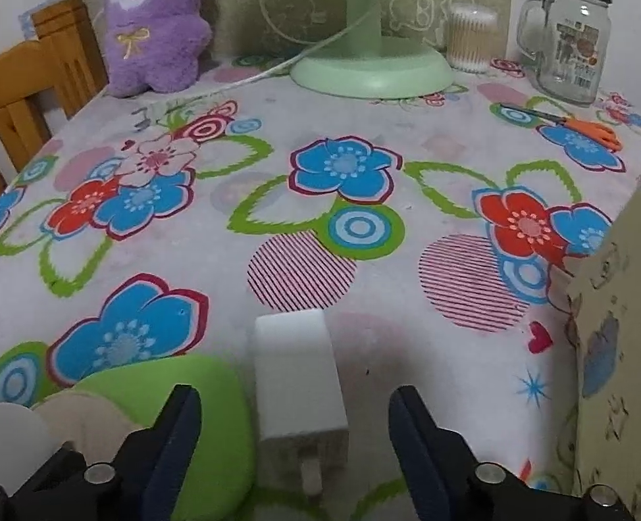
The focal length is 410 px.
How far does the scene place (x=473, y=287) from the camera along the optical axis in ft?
0.620

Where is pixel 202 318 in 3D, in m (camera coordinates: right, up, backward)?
(-0.055, -0.027, -0.183)

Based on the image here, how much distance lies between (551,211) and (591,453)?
16.4 cm

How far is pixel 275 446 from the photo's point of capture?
11.0cm

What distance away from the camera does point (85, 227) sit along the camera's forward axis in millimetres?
241

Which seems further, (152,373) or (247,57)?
(247,57)

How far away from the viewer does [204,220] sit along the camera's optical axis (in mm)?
235

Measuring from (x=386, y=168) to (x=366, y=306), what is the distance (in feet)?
0.383

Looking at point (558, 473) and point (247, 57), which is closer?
point (558, 473)

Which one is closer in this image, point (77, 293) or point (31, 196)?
point (77, 293)

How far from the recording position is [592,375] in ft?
0.417

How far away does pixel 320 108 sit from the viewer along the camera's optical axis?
1.109ft

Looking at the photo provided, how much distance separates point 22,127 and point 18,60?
0.121 metres

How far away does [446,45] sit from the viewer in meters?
0.420

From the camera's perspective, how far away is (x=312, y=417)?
0.110m

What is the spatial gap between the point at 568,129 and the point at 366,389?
0.322 m

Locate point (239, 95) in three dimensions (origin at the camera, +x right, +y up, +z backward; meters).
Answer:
(-0.077, 0.164, -0.374)
